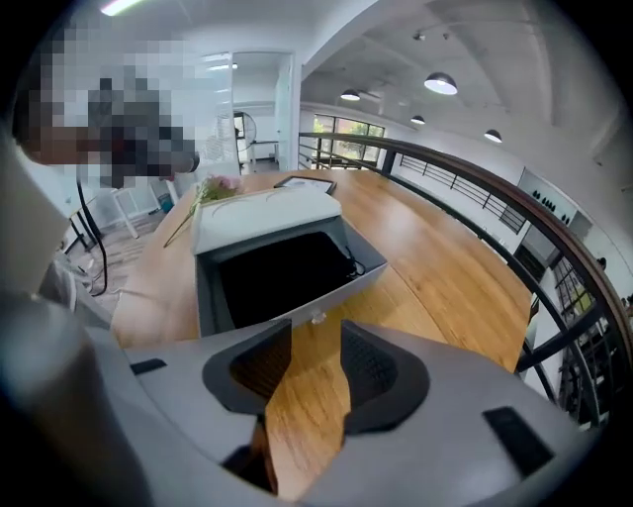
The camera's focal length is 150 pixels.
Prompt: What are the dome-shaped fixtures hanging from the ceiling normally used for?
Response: Lighting the room

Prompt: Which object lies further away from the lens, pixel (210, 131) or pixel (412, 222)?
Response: Pixel (210, 131)

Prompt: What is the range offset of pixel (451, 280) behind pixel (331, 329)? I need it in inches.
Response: Approx. 2.7 in

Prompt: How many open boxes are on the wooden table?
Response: One

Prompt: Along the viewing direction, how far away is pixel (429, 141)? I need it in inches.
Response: Approx. 165.3 in

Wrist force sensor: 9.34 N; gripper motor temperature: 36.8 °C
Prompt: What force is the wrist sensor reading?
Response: The wrist force sensor reads 9.34 N.

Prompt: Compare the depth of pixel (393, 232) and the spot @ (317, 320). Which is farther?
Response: Pixel (393, 232)

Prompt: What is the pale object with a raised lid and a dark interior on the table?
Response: It is an open box.

